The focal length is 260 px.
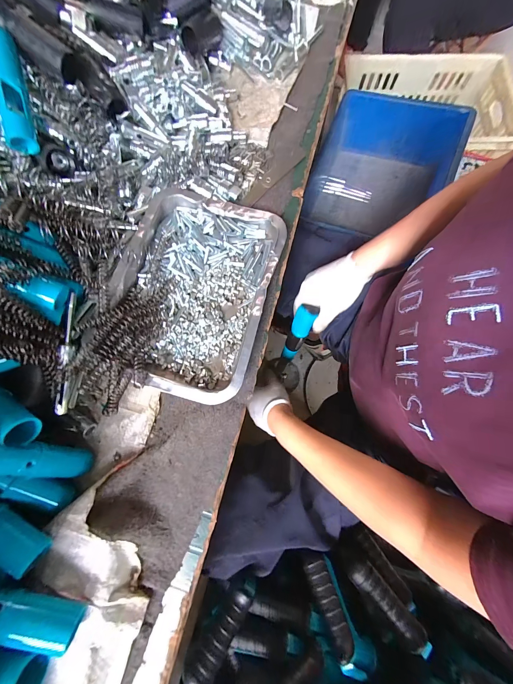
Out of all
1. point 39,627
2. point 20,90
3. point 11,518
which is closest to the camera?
point 39,627

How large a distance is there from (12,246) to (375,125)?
0.837 metres

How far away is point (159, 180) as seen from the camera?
0.357 metres

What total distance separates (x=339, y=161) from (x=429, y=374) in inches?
30.02

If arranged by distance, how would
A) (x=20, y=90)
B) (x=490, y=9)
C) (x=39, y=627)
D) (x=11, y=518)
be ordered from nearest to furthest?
(x=39, y=627), (x=11, y=518), (x=20, y=90), (x=490, y=9)

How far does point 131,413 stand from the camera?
0.304m

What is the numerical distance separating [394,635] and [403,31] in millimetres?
1446

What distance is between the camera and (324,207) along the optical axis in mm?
699

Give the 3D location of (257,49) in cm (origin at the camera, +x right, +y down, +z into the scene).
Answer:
(0.2, -47.7, 41.8)

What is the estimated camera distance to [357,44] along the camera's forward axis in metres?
1.100

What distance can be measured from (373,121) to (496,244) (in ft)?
2.262

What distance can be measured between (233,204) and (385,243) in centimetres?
21.5

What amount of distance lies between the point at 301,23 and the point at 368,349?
55.9 cm

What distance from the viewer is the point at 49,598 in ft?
0.727

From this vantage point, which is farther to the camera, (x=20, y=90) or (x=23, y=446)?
(x=20, y=90)

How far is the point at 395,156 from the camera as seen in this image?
0.719 metres

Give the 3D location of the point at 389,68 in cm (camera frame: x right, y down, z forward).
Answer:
(42.9, -88.1, 82.7)

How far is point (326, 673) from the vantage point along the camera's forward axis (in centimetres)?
30.9

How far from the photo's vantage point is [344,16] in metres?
0.443

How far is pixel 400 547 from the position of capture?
0.260m

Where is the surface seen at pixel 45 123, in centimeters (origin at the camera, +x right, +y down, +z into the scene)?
(-25.6, -26.5, 31.1)

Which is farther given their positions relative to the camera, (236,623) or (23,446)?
(236,623)
